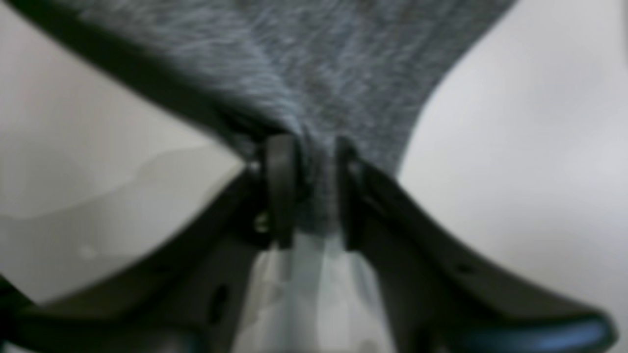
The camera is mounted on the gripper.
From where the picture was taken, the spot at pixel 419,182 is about 12 centimetres away.
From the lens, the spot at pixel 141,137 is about 12 centimetres away.
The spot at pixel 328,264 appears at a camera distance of 12 centimetres.
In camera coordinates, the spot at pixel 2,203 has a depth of 12 centimetres.
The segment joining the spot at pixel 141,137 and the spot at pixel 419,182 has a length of 13 centimetres.
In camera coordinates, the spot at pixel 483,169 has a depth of 13 centimetres.
